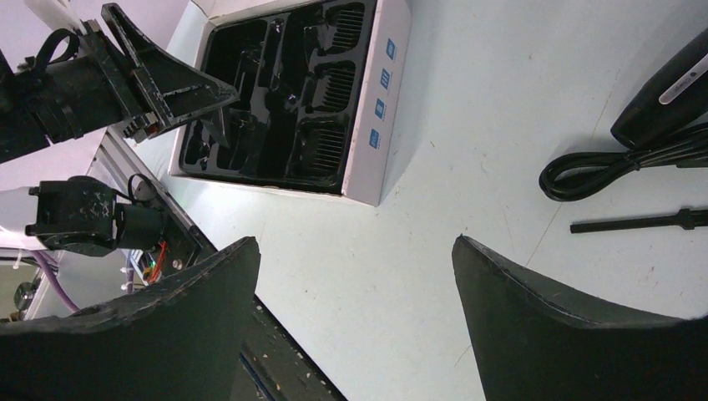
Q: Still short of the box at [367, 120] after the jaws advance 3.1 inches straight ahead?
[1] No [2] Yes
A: [2]
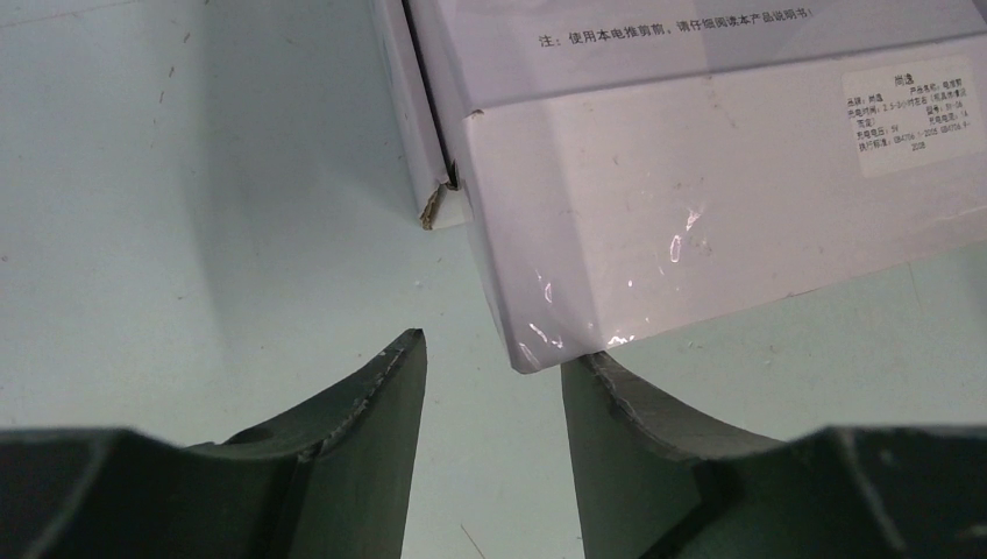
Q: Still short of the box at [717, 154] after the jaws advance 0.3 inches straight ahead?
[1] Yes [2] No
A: [1]
